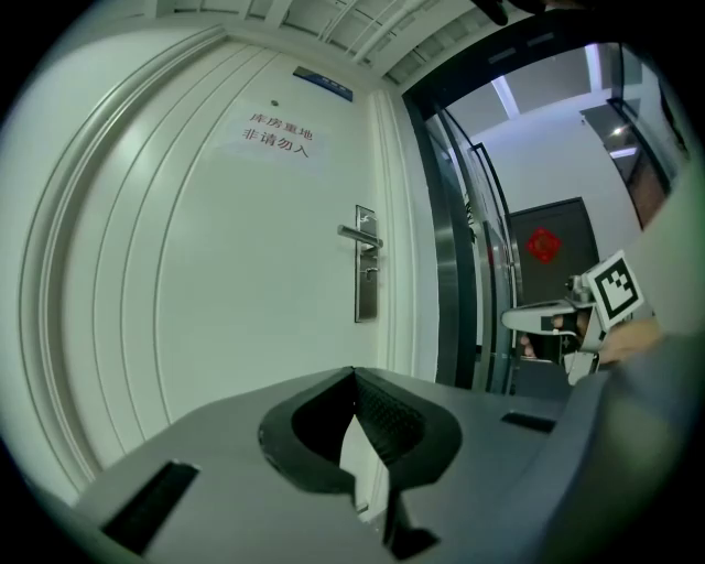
Find the difference in distance from the camera, the spot at 382,272 versus the spot at 207,361. Use millimetres. Return JSON.
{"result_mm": 258}
is the spot at 281,167 behind the spot at 415,342 depth-wise
Return JSON.
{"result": false}
Which of these is closer to the viewer: the spot at 274,190 or the spot at 440,390? Return JSON.
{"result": "spot at 440,390"}
Quick one: depth of the spot at 489,164 (millimetres)? Return JSON.
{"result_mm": 1138}
